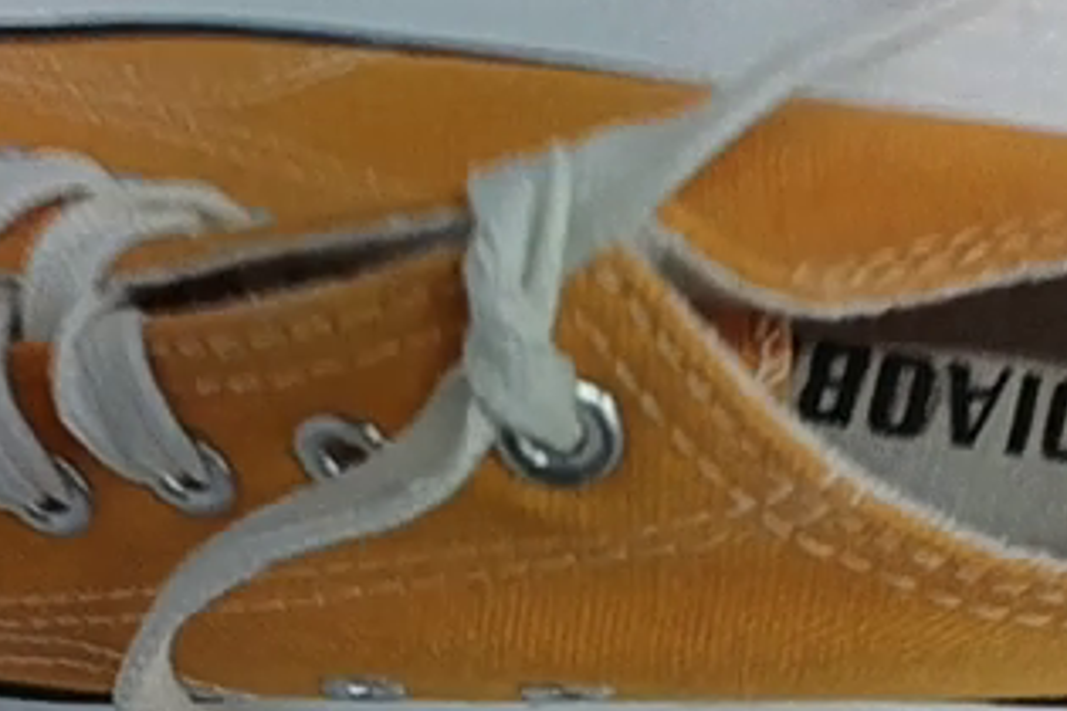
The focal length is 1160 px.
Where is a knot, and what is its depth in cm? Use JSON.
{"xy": [516, 374], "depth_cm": 7.6}
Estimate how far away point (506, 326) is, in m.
0.07
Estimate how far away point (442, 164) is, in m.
0.11
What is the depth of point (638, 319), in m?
0.08
